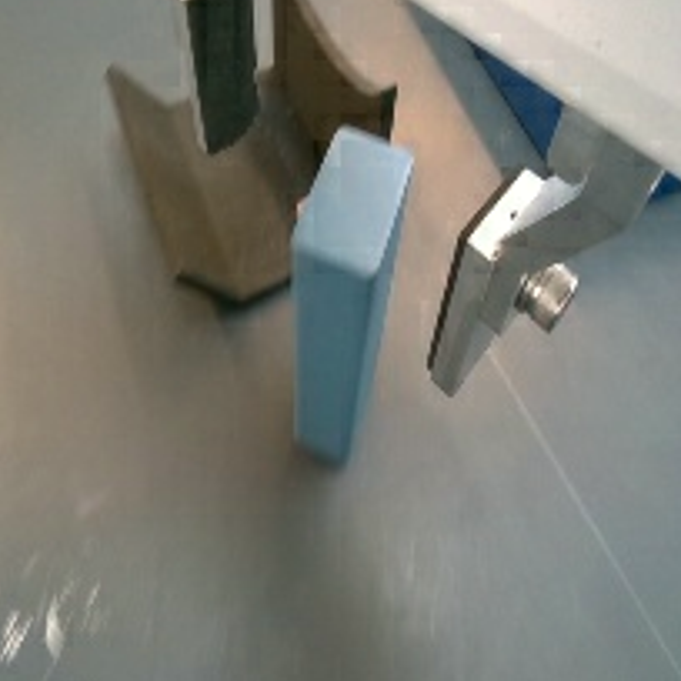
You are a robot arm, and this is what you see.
**Work out whether the point at column 252, row 515 or the fixture at column 235, row 175 is the more distant one.**
It's the fixture at column 235, row 175.

**From where this photo was taken, how far away is the point at column 342, row 211?**
Close to 6.0 in.

**What's the distance from my viewpoint to the point at column 282, row 55?**
It's about 12.1 in away.

**What's the distance from my viewpoint to the point at column 495, row 28?**
Looks like 2.7 in.

**Depth estimate for the point at column 435, row 221, please.**
It's 11.4 in away.

**I want to know how far the point at column 569, row 342 is from the camera.**
10.3 in from the camera.

